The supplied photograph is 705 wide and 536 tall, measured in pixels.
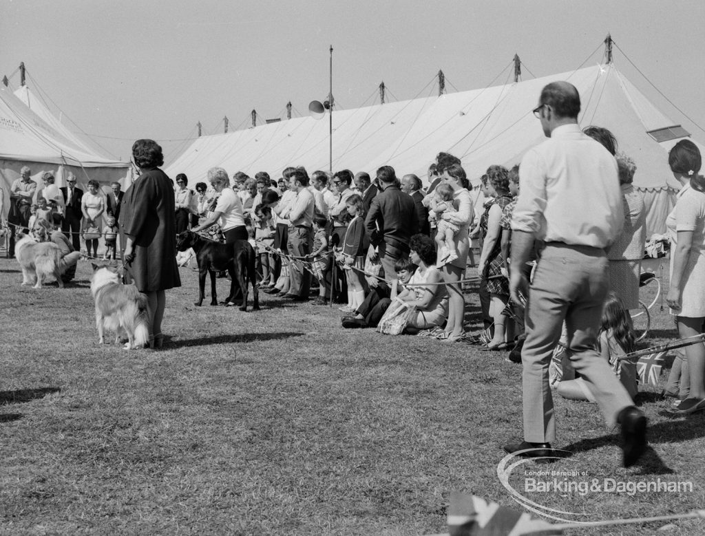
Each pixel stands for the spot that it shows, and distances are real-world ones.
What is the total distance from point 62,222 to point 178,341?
10355mm

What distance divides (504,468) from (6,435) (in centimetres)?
280

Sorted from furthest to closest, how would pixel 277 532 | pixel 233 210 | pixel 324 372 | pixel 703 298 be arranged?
pixel 233 210 > pixel 324 372 > pixel 703 298 > pixel 277 532

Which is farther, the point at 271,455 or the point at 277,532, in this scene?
the point at 271,455

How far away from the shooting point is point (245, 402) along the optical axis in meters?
5.24

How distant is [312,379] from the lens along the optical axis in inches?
234

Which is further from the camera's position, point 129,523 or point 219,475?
point 219,475

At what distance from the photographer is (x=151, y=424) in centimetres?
465

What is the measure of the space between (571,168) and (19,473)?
3056mm

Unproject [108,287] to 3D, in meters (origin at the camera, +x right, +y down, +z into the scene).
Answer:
(-2.28, 0.18, 7.14)

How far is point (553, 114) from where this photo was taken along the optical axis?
3738 millimetres

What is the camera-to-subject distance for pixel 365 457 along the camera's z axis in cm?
409

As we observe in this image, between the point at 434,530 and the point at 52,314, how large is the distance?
7.21m

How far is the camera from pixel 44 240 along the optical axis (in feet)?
42.6

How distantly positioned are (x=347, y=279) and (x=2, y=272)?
23.5 ft

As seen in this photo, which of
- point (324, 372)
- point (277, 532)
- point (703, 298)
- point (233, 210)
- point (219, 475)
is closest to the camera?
point (277, 532)

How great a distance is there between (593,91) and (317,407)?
1648 cm

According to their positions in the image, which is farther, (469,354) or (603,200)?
(469,354)

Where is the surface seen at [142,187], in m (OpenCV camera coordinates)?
(-1.83, -0.70, 6.70)

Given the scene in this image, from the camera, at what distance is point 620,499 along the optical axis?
349cm

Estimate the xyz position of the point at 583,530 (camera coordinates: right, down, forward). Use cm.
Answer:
(94, 108, 313)

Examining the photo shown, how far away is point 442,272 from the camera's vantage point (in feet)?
26.9

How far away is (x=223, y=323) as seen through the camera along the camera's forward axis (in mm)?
8836
